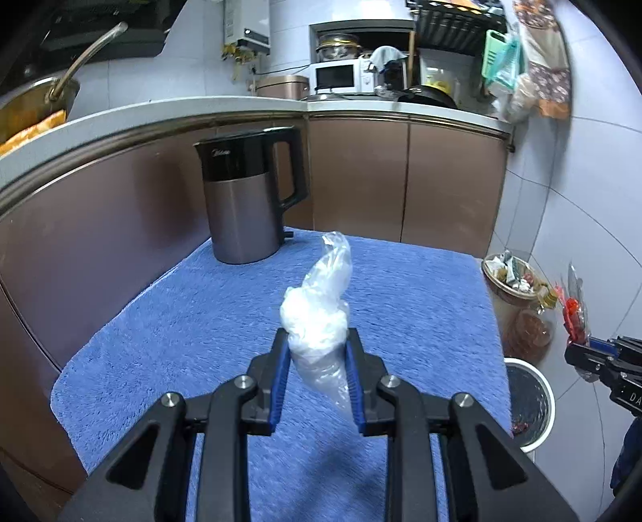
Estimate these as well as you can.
[INFO] the spot at column 279, row 445 to the spot at column 295, row 378 dist (millimetres): 81
[INFO] the spot at column 271, row 111 to the spot at column 269, row 114 dist (millimetres): 22
[INFO] the spot at column 297, row 239 to the spot at column 370, row 96 dist (millimetres): 1245
